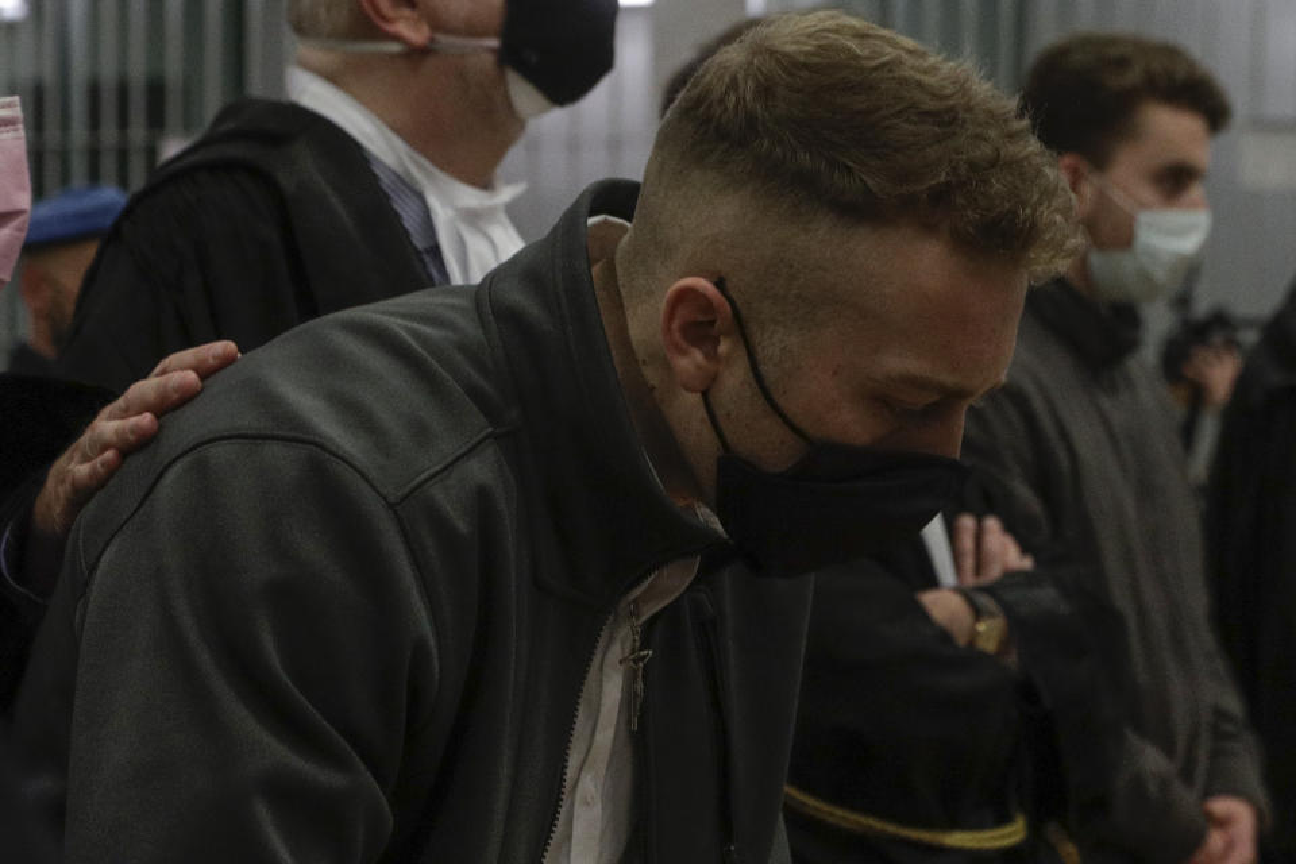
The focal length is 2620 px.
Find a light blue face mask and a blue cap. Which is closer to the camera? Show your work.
Light blue face mask: pixel (1149, 251), depth: about 234.9 cm
Blue cap: pixel (74, 215), depth: about 279.6 cm
Depths: 234.9 < 279.6
Answer: light blue face mask
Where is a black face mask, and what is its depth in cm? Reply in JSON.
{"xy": [824, 496], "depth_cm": 144.7}
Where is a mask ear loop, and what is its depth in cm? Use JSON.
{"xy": [758, 367], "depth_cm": 143.1}
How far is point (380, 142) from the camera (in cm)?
186.1
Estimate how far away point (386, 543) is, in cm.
130.6
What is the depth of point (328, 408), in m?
1.335
